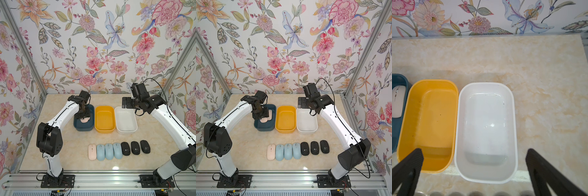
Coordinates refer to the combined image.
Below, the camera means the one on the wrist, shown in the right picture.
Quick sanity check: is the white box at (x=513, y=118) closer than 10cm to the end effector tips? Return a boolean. false
